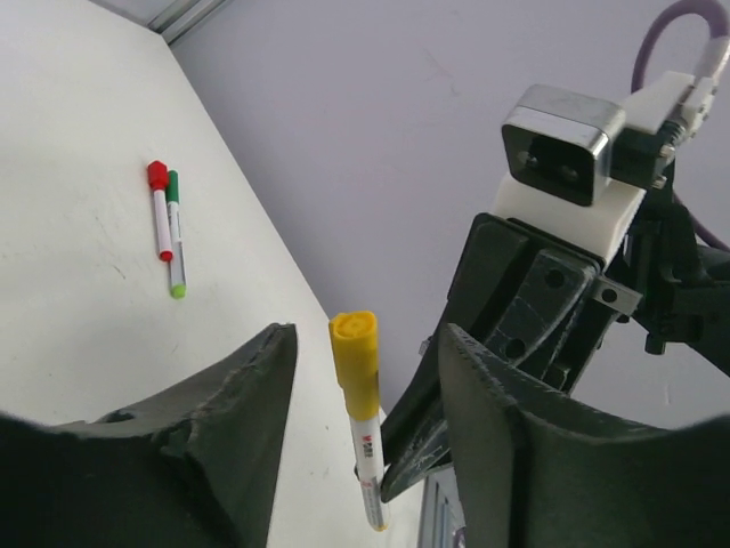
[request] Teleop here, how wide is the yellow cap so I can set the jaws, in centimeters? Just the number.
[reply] 1.2
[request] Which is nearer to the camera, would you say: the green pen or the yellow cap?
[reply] yellow cap
